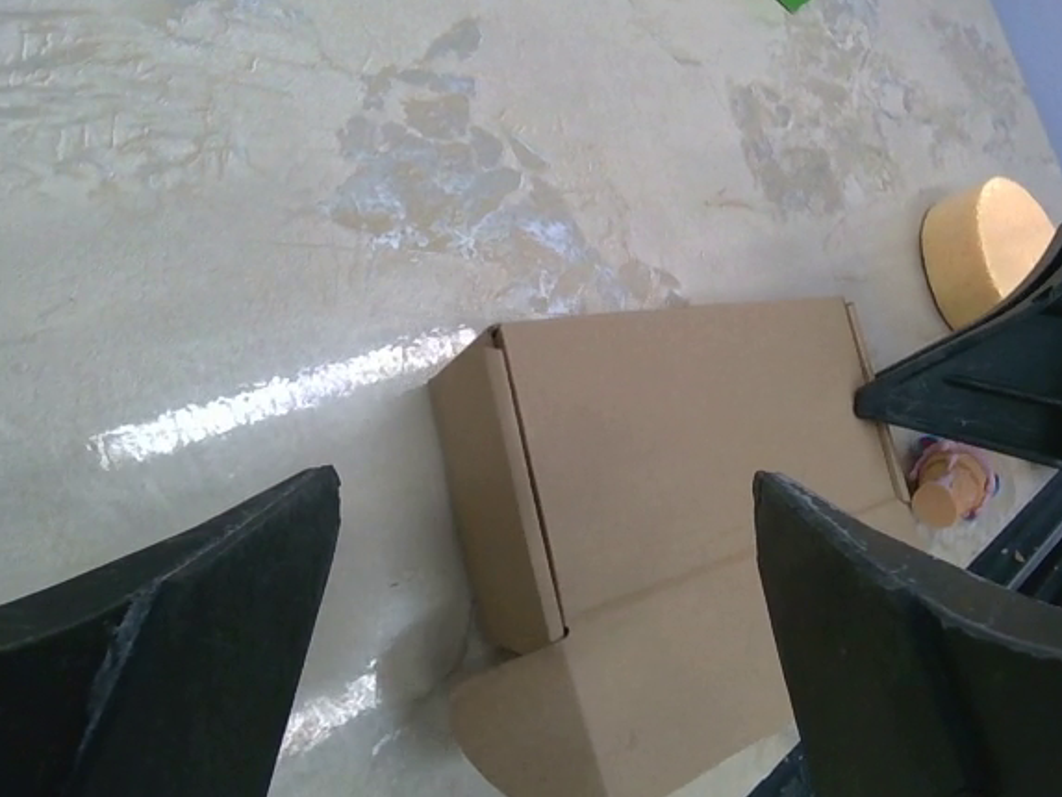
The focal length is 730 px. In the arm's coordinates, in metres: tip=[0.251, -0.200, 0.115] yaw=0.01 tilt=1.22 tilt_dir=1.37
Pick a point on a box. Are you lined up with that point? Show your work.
Box: at (605, 438)
Spot straight below the gripper: (388, 527)
Offset right in the picture ≈ 0.049 m
Offset up in the picture ≈ 0.026 m
Picture right, in the arm's axes = (cos(yaw), sin(yaw)) = (cos(0.01), sin(0.01)) = (1.000, 0.010)
Picture up, in the arm's axes = (-sin(yaw), cos(yaw)) = (-0.010, 1.000)
Move = offset right * picture right + offset up * picture up = 0.049 * (1.000, 0.010) + 0.026 * (-0.010, 1.000) = (0.049, 0.026) m
New position = tip + move = (0.251, -0.200) + (0.049, 0.026) = (0.300, -0.174) m
Distance to move = sqrt(0.049^2 + 0.026^2) = 0.055 m
Lined up (within 0.02 m)? 0.055 >= 0.02, so no
